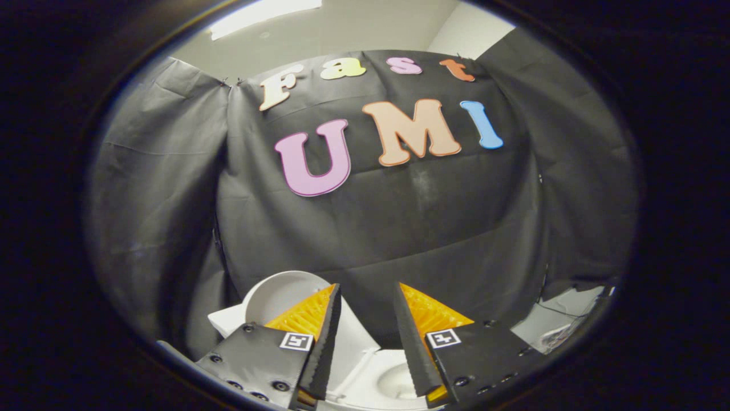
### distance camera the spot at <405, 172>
approx. 62.0cm

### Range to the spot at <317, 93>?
approx. 60.9cm

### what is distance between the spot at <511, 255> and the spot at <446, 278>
approx. 34.3cm

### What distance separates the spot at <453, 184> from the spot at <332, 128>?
approx. 50.0cm

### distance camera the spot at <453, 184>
approx. 62.9cm

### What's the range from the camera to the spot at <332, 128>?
approx. 60.8cm

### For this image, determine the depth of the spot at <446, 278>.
approx. 61.5cm

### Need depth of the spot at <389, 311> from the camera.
approx. 59.8cm

